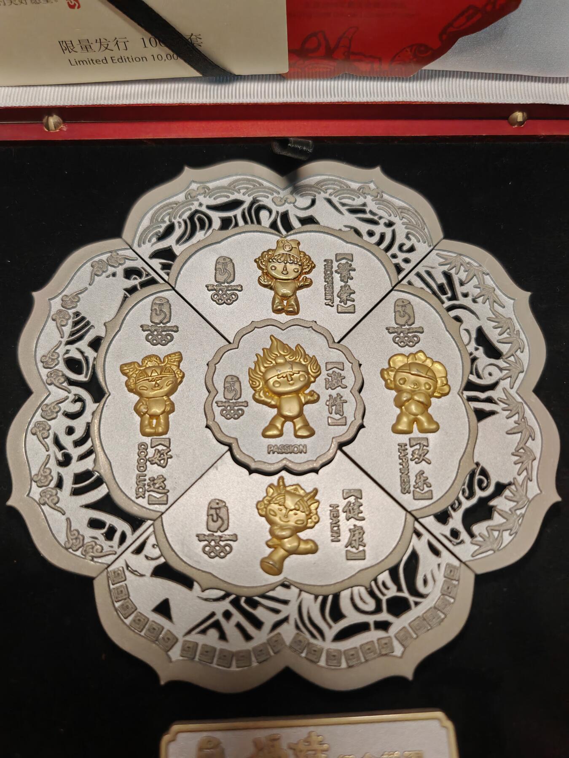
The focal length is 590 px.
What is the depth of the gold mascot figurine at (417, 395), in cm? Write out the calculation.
Endpoints: (421, 350), (420, 433)
Physical size ≈ 2.9 cm
Size in pixels = √((421 - 420)² + (433 - 350)²) = 83 px
Distance from the camera = focal length · physical size / size in pixels = 590 · 2.9 / 83 = 20.6 cm
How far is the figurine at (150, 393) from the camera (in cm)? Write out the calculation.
Endpoints: (151, 354), (151, 436)
Physical size ≈ 2.9 cm
Size in pixels = 436 - 354 = 82 px
Distance from the camera = focal length · physical size / size in pixels = 590 · 2.9 / 82 = 20.9 cm
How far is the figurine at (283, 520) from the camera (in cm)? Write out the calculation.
Endpoints: (279, 476), (278, 575)
Physical size ≈ 3.2 cm
Size in pixels = √((279 - 278)² + (575 - 476)²) = 99 px
Distance from the camera = focal length · physical size / size in pixels = 590 · 3.2 / 99 = 19.1 cm
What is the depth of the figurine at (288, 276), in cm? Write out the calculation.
Endpoints: (284, 238), (285, 314)
Physical size ≈ 2.8 cm
Size in pixels = √((285 - 284)² + (314 - 238)²) = 76 px
Distance from the camera = focal length · physical size / size in pixels = 590 · 2.8 / 76 = 21.7 cm
